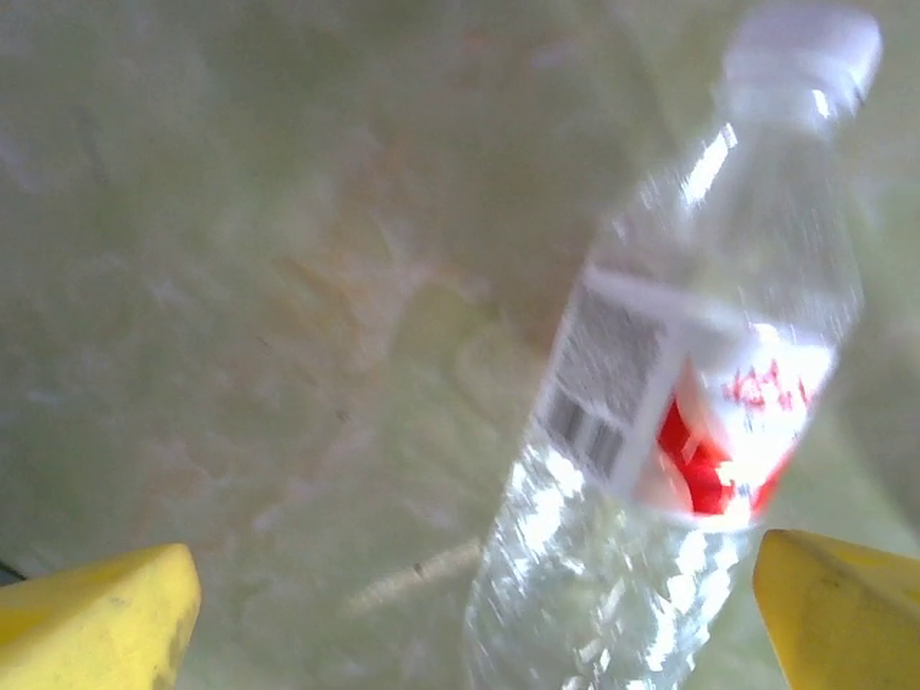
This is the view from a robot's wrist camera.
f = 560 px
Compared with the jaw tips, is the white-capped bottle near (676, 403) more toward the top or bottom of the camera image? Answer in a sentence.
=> The white-capped bottle near (676, 403) is closer to the top edge than the jaw tips.
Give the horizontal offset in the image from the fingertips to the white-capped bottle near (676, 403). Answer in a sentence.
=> The TCP must translate sideways to align with the white-capped bottle near (676, 403), by 4.8 cm to the right.
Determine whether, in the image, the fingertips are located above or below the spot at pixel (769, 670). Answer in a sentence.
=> The fingertips appear above the spot at pixel (769, 670) in the image.
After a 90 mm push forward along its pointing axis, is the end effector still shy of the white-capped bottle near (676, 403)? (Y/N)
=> N
